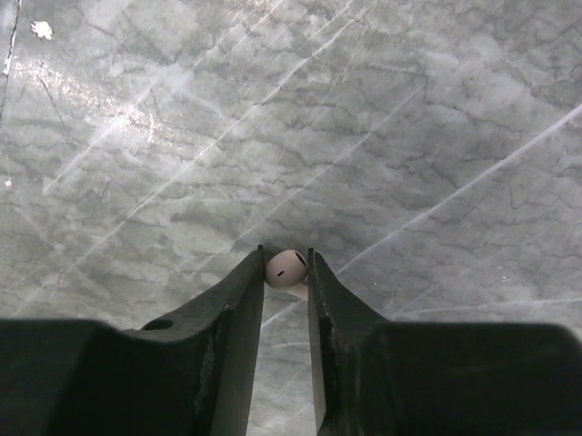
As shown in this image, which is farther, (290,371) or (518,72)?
(290,371)

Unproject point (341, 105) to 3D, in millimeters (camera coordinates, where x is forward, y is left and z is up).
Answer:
(128, -16, 39)

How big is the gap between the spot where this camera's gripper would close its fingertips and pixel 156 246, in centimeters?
5.5

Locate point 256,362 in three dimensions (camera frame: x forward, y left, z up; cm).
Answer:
(17.6, 2.0, -7.3)

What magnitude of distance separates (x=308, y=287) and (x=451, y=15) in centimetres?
10.5

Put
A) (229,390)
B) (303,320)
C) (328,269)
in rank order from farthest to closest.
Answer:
(303,320) > (328,269) > (229,390)

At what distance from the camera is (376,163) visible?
0.446 ft

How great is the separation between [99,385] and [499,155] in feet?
0.471

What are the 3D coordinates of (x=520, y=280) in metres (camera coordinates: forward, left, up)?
(0.155, -0.098, -0.028)

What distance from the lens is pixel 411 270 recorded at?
0.154 meters

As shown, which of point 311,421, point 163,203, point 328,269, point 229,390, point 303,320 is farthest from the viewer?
point 311,421

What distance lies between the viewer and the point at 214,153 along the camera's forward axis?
0.444 feet

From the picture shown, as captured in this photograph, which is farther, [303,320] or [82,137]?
[303,320]

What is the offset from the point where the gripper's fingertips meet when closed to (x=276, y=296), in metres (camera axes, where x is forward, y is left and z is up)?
(0.011, 0.004, -0.018)

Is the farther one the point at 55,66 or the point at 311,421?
the point at 311,421

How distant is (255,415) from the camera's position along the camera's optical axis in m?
0.191

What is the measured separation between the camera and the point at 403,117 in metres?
0.129

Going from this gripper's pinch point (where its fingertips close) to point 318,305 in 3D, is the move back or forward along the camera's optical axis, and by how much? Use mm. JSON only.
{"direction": "back", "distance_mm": 58}

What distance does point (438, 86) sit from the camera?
0.410ft

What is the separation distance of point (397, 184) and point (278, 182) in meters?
0.046

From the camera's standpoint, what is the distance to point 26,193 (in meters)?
0.143

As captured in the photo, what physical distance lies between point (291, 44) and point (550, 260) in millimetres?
138

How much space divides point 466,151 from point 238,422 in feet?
0.388

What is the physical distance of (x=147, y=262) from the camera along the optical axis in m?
0.155

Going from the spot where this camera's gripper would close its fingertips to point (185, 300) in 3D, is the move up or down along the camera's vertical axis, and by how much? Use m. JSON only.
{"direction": "down", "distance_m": 0.020}

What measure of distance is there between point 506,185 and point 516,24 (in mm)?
57

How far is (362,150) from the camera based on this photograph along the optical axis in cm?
13.4
